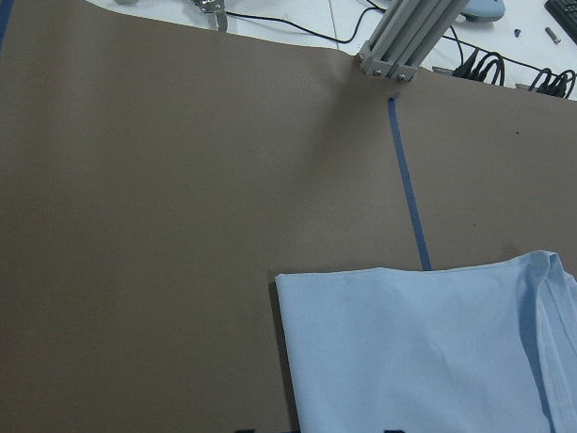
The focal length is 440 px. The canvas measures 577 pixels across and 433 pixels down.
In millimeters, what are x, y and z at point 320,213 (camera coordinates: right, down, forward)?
(30, -3, 416)

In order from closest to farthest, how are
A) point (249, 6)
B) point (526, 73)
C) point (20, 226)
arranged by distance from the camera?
point (20, 226)
point (249, 6)
point (526, 73)

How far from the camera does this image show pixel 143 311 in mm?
328

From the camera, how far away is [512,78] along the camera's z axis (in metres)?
0.789

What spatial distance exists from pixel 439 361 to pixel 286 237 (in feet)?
0.569

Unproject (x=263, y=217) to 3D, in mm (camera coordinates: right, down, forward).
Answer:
(-23, 1, 395)

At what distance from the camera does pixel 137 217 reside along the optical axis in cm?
35.8

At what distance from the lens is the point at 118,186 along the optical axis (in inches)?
14.34

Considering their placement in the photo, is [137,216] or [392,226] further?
[392,226]

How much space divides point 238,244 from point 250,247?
0.011 metres

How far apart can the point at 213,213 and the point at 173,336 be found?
4.30 inches

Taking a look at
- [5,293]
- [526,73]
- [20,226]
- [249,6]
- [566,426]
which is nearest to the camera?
[5,293]

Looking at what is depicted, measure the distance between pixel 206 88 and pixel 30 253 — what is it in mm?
222

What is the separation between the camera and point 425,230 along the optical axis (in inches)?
17.60

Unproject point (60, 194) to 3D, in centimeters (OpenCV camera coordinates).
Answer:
(-18.0, -1.8, 34.7)

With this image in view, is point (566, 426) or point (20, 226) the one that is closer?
point (20, 226)

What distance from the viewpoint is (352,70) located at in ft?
1.695

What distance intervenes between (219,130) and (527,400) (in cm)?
37.9

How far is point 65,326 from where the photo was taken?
307 mm

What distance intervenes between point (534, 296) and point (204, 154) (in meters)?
0.361

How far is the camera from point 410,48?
48.4 cm

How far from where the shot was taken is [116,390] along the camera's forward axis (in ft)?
0.984

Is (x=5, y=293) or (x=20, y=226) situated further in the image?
(x=20, y=226)
